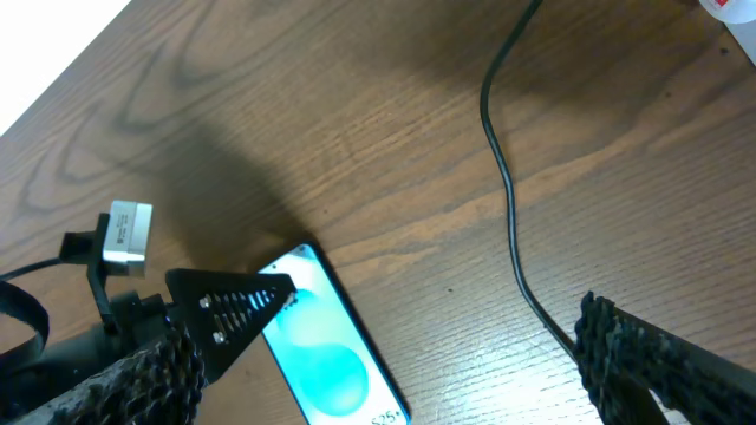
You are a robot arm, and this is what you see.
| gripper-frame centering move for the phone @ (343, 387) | left by 2.5 cm; down by 17.2 cm |
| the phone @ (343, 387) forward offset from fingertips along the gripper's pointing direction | 13.7 cm |
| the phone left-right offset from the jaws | left by 2.5 cm |
